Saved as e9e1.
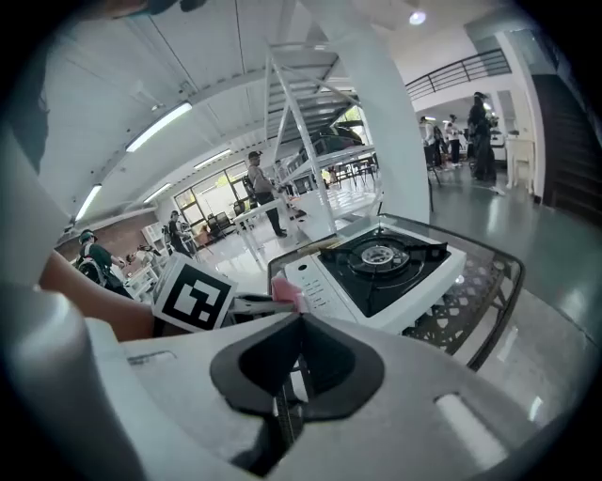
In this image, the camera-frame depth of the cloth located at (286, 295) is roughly 22.7 cm.
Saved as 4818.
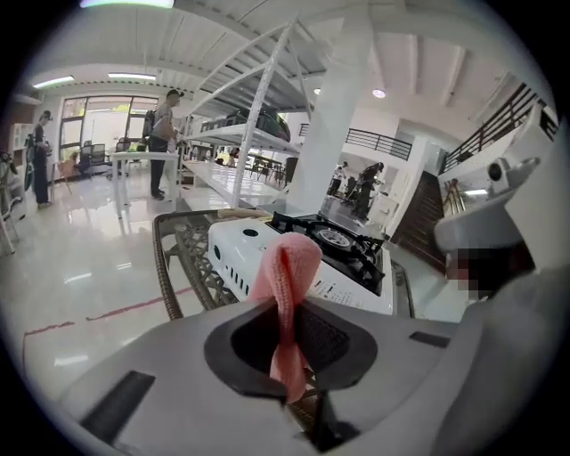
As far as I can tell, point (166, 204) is 163.2 cm from the camera.
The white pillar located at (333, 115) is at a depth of 76.2 cm.
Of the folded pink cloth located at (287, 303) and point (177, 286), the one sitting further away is point (177, 286).
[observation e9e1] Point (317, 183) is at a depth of 86.9 cm.
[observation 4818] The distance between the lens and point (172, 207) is 162.0 cm.
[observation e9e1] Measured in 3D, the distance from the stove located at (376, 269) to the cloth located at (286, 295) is 17.2 cm.
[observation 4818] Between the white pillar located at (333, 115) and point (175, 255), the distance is 117.5 cm.
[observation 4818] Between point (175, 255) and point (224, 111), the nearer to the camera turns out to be point (175, 255).
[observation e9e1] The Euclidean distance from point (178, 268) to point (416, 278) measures 32.2 cm.
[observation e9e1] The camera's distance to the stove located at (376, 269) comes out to 24.7 cm.
